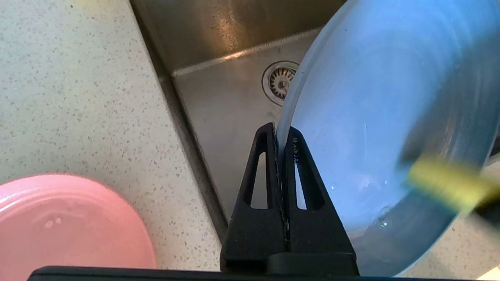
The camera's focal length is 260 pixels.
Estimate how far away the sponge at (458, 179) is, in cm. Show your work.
Real size: about 3.5 cm
Edge pixels: (444, 204), (467, 165)
Apparent size = sqrt((467 - 444)^2 + (204 - 165)^2) = 45 px
Depth = focal length * real size / apparent size = 260 * 3.5 / 45 = 20.2 cm
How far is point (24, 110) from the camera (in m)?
0.278
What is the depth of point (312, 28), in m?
0.637
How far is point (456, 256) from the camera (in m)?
0.287
